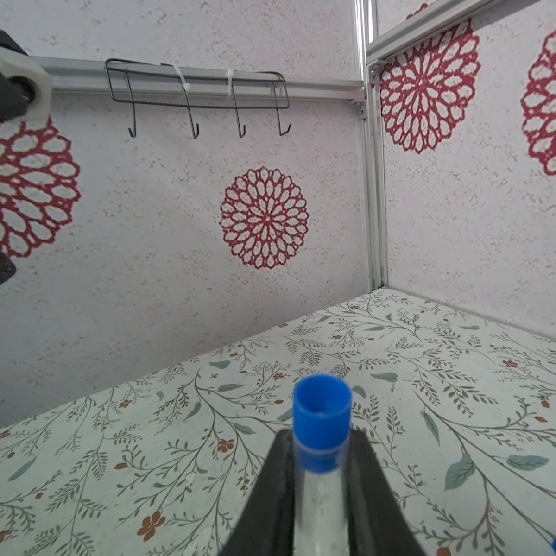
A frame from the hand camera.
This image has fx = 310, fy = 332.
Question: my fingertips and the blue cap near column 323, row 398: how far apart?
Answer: 0.022 meters

